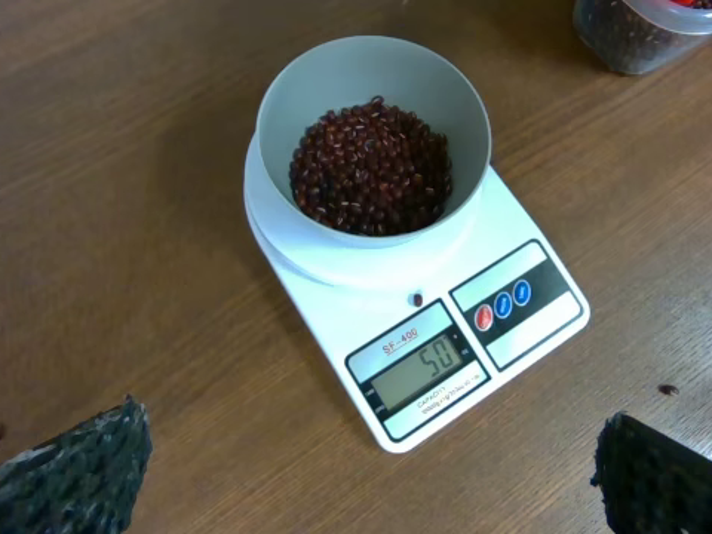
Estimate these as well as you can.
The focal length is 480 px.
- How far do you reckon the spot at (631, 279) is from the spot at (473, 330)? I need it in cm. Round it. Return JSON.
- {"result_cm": 12}
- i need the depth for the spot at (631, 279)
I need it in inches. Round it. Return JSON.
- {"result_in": 12}
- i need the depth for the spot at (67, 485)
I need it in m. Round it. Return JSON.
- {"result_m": 0.07}
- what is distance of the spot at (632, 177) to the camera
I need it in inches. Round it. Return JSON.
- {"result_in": 13}
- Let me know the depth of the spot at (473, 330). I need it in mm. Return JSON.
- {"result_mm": 281}
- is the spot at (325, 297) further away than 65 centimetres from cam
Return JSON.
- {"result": false}
